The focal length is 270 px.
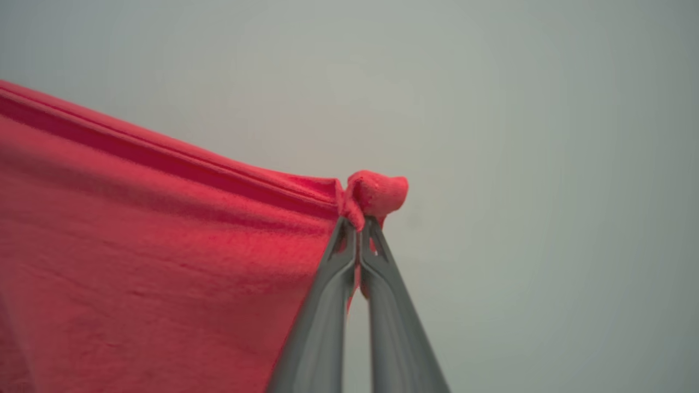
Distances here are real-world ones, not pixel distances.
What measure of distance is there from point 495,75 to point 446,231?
0.812ft

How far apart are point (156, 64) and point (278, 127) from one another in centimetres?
19.1

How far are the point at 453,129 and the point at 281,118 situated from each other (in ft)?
0.835

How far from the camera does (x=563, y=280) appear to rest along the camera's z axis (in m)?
0.371

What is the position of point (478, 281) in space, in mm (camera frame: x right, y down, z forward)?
(183, 123, 377)

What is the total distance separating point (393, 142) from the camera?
0.402 meters

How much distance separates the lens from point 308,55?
0.384 meters

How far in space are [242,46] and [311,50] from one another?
95 mm

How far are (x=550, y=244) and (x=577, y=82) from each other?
250mm

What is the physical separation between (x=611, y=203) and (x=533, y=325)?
0.695 ft

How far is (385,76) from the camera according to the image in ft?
1.310

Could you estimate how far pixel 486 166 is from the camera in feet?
1.314

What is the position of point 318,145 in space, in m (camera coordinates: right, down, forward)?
(-0.043, -0.071, 0.385)

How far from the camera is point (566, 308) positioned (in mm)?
367

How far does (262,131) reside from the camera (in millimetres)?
375

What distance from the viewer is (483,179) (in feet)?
1.310

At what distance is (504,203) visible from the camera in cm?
39.3

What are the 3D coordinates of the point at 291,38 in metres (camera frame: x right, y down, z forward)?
(-0.081, -0.225, 0.381)
